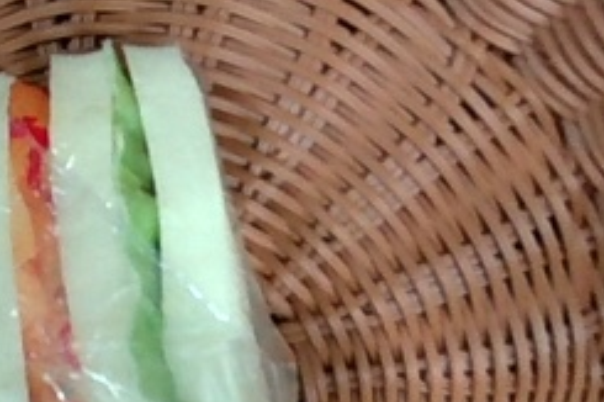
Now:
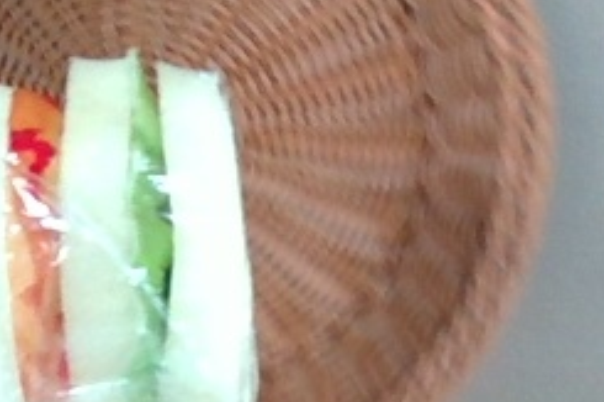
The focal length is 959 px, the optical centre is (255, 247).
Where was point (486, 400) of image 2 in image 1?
out of view
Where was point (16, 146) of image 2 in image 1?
moved
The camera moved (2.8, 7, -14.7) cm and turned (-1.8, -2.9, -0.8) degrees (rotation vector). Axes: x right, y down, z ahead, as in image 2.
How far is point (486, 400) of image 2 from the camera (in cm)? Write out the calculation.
Match in image 1: out of view, so can't triangulate
Depth by eye ≈ 40.8 cm
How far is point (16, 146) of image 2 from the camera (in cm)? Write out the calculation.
Match in image 1: it moved, so can't triangulate
Depth by eye ≈ 15.8 cm
